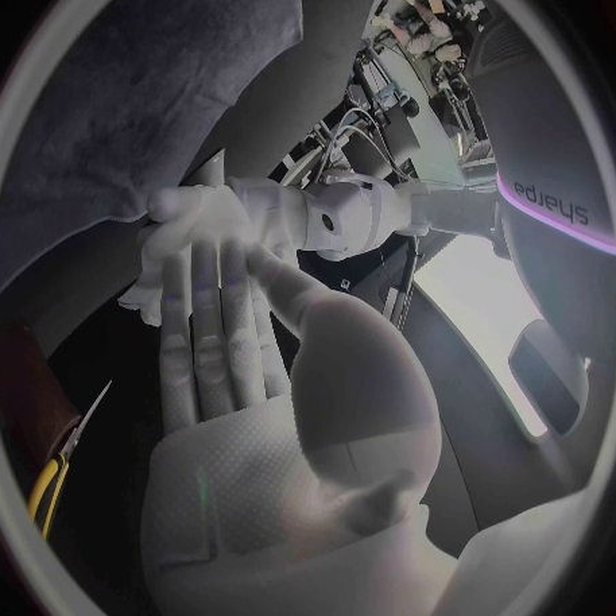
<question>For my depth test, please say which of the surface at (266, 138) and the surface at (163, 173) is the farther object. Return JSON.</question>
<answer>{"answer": "surface at (266, 138)"}</answer>
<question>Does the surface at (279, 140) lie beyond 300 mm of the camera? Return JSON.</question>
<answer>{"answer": true}</answer>
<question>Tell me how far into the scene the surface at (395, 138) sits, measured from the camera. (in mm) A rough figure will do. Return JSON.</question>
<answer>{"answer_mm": 1070}</answer>
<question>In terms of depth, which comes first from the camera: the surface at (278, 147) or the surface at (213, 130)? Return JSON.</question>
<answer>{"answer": "surface at (213, 130)"}</answer>
